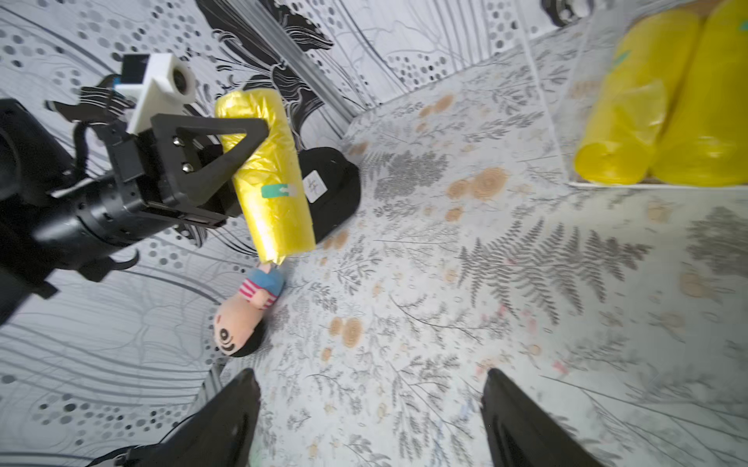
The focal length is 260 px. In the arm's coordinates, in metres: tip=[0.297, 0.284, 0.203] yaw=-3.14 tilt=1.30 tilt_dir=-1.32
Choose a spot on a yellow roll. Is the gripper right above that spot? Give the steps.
Yellow roll: pixel (269, 185)
Where the gripper would land: (533, 439)
Offset right in the picture ~ -0.077 m
Offset up in the picture ~ 0.137 m
Picture right, in the arm's axes = (cos(yaw), sin(yaw)) = (cos(-3.14), sin(-3.14)) = (-1.000, -0.002)
Picture up, in the arm's axes = (-sin(yaw), cos(yaw)) = (0.002, -1.000)
Move = offset right * picture right + offset up * picture up = -0.077 * (-1.000, -0.002) + 0.137 * (0.002, -1.000) = (0.077, -0.137) m
Target = tip + move = (0.297, 0.284) + (0.077, -0.137) = (0.374, 0.147) m
Length of the move = sqrt(0.077**2 + (-0.137)**2) = 0.157 m
Lined up (within 0.02 m)? 0.157 >= 0.02, so no
